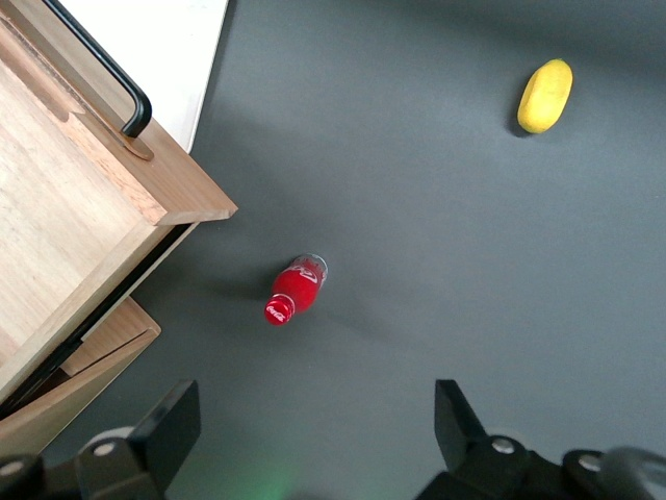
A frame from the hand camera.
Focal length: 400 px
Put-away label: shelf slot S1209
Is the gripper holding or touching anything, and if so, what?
Nothing at all

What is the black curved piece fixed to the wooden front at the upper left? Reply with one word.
Handle

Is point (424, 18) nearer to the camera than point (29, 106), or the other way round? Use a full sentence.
Point (29, 106) and point (424, 18) differ in depth, and the closer of them is point (29, 106).

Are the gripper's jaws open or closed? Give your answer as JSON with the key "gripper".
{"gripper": "open"}

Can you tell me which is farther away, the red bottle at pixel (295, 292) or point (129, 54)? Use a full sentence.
Of the red bottle at pixel (295, 292) and point (129, 54), the one sitting further away is point (129, 54).

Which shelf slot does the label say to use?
Slot S1209

